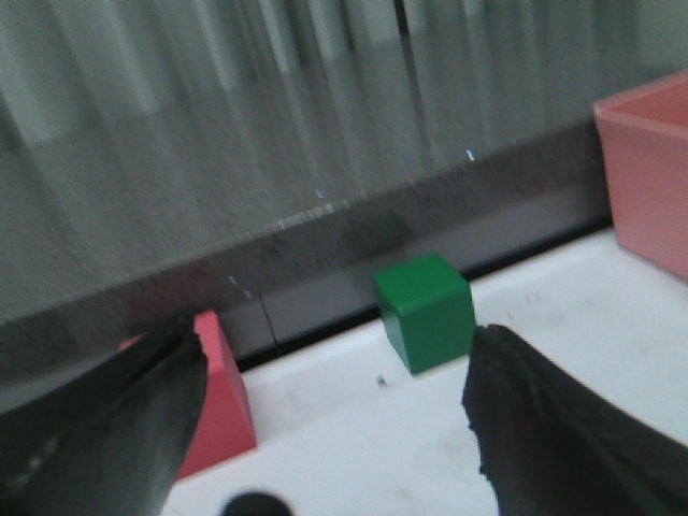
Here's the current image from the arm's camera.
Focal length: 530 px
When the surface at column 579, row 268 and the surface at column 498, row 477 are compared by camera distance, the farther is the surface at column 579, row 268.
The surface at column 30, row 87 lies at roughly 81.4 cm from the camera.
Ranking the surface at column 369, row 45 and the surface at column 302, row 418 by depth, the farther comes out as the surface at column 369, row 45.
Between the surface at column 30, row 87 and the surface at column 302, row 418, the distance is 75.2 cm.
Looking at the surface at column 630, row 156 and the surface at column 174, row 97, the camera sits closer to the surface at column 630, row 156.
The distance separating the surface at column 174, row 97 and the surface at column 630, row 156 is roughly 76.1 cm.
